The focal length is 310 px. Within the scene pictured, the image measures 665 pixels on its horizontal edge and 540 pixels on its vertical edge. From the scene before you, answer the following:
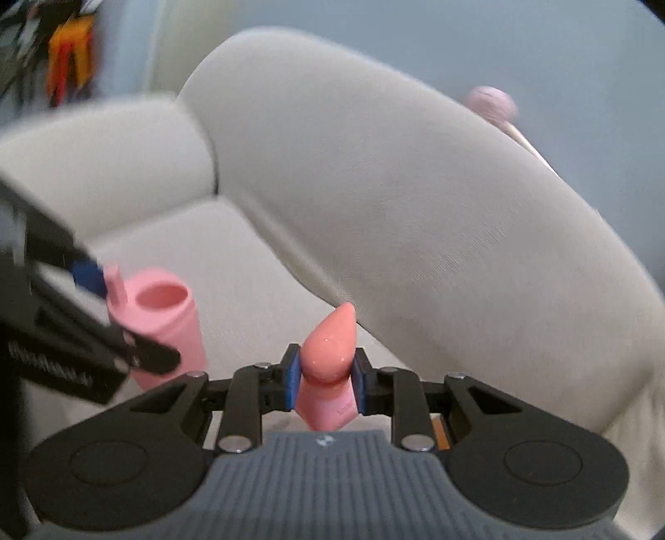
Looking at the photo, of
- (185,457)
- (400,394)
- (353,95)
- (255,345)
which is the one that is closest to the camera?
(185,457)

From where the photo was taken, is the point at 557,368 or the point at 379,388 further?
the point at 557,368

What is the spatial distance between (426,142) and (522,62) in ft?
1.310

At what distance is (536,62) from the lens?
0.393 meters

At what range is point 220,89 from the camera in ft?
1.287

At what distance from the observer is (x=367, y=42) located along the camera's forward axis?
0.572 m

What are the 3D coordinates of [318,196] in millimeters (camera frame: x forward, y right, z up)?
(361, -24, 107)

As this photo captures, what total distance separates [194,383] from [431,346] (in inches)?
11.93

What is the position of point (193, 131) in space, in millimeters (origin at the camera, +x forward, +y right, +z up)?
(421, -237, 253)

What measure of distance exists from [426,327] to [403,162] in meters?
0.187

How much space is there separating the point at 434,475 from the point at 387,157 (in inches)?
13.05

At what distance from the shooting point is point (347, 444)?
0.057 metres

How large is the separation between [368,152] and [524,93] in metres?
0.422

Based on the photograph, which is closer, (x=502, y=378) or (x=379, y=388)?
(x=379, y=388)

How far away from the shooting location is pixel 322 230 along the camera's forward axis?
0.367 metres

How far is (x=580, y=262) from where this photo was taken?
0.272 meters

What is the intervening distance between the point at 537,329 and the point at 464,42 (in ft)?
1.915

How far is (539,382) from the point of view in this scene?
0.296 meters

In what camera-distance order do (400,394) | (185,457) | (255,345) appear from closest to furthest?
1. (185,457)
2. (400,394)
3. (255,345)

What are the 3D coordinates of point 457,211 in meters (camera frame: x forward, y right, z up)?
(0.308, 0.126, 0.079)

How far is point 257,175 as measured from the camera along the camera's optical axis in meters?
0.388

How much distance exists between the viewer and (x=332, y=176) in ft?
1.149

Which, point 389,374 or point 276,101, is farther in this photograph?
point 276,101
